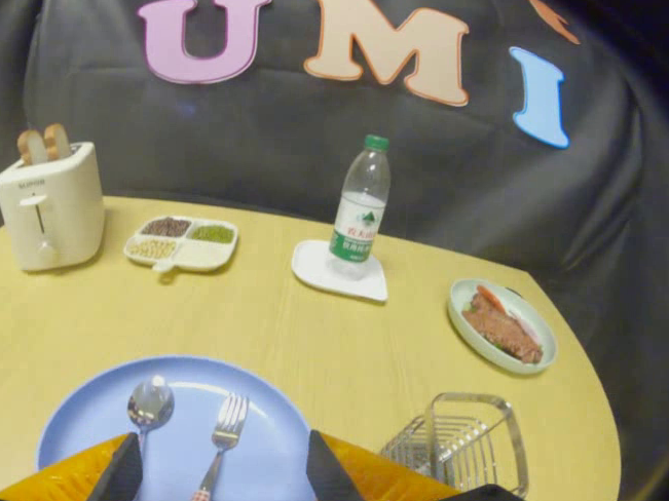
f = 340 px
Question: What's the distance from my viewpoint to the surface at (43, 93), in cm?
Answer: 48.9

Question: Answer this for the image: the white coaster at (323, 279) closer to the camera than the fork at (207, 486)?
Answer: No.

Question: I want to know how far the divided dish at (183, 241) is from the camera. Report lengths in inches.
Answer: 17.9

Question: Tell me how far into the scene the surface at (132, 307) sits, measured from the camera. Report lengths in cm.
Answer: 32.0

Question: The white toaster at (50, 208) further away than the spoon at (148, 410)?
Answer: Yes.

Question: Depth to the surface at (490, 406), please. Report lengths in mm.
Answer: 330

